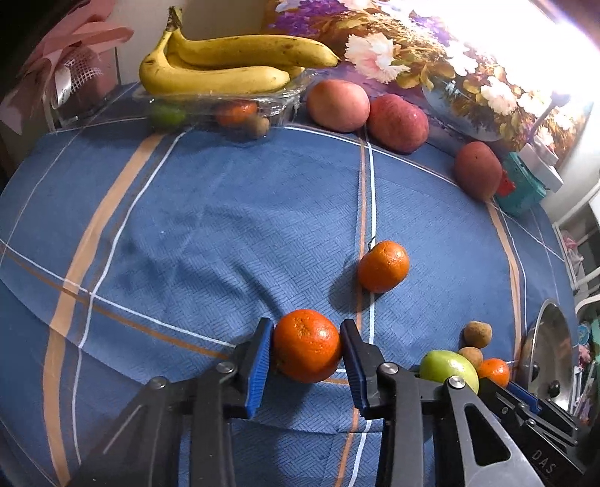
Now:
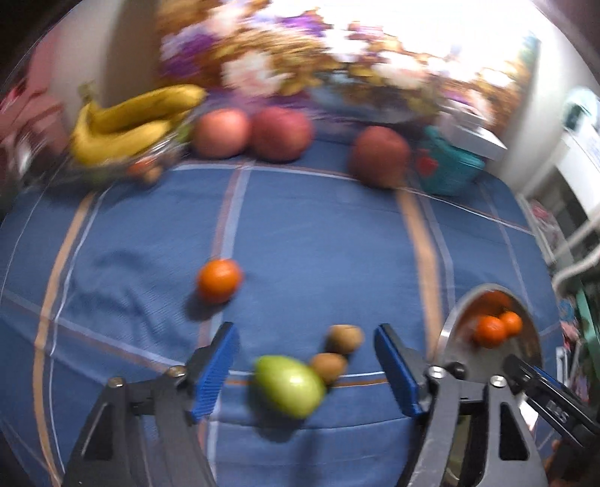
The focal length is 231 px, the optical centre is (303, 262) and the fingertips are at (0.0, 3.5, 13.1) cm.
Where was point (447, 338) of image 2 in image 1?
[533, 342]
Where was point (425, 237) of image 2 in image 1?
[509, 250]
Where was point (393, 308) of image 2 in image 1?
[498, 310]
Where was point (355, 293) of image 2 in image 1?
[477, 293]
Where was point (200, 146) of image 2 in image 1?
[317, 111]
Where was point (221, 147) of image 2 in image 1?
[343, 118]
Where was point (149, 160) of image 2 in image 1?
[261, 108]
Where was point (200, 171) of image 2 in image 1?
[319, 138]
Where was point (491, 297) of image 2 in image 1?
[552, 311]
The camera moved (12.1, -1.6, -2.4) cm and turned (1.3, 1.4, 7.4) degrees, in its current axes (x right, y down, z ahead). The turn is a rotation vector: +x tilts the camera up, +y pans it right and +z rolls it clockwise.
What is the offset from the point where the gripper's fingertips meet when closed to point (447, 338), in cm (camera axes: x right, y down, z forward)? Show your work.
In image 1: (533, 342)
Lens distortion: too large to triangulate
Depth ≈ 16.3 cm
Right of the camera ≈ 12.4 cm
Down from the camera ≈ 6.5 cm
Offset = (right, down, depth) − fingertips = (12.4, 6.5, 16.3) − (0.0, 3.5, 13.1) = (12.4, 3.0, 3.2) cm
Would the fingertips close on that exact spot? no
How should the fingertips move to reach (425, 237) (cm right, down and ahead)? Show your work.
In image 1: (509, 250)
Lens distortion: too large to triangulate
Depth ≈ 24.6 cm
Right of the camera ≈ 14.4 cm
Down from the camera ≈ -3.1 cm
Offset = (right, down, depth) − fingertips = (14.4, -3.1, 24.6) − (0.0, 3.5, 13.1) = (14.4, -6.6, 11.5) cm
Would the fingertips close on that exact spot? no
